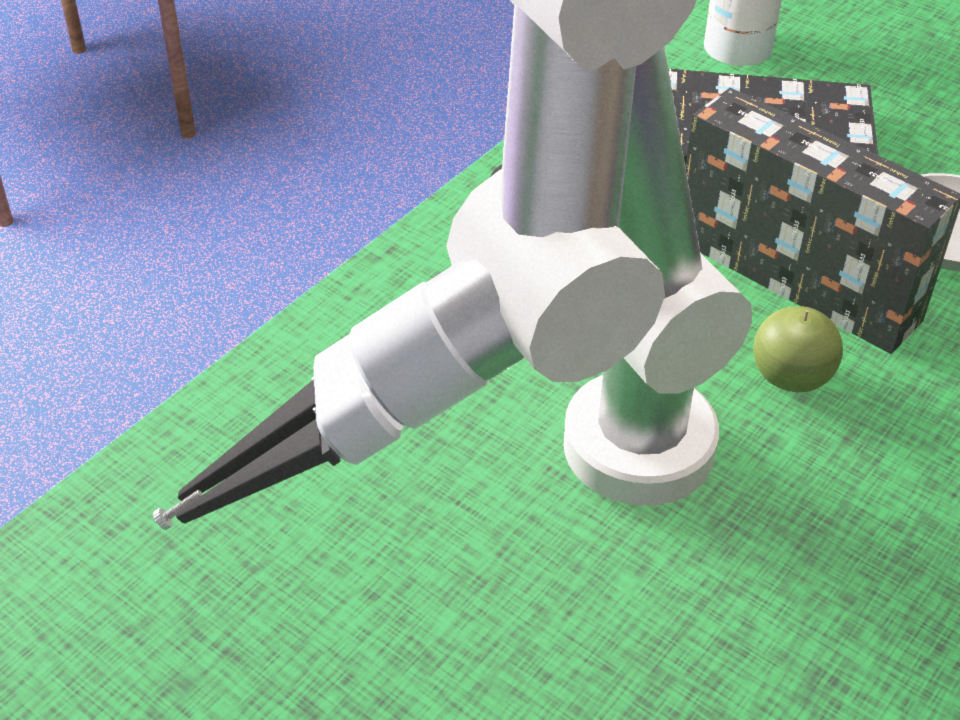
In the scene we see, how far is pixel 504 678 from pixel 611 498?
18.2 cm

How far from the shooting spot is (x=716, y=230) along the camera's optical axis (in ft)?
4.227

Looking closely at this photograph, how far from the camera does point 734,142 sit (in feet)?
3.988

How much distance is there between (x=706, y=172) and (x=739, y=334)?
0.284 m

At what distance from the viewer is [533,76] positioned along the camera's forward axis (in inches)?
30.81

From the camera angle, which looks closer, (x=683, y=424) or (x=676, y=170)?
(x=676, y=170)

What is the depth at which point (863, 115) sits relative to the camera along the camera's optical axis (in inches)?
55.92

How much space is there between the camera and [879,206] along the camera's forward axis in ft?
3.763

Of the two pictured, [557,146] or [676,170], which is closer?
[557,146]

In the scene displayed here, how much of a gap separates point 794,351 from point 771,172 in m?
0.165

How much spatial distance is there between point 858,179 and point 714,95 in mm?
310

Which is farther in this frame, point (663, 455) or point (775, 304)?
point (775, 304)

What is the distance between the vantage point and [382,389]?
84.2cm

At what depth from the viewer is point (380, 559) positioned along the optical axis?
1.066m

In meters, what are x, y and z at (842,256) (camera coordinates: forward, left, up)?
(1.203, -0.310, 0.089)

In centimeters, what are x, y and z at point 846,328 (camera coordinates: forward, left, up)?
(124.5, -32.5, 2.8)

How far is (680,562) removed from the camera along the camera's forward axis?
1.067 meters
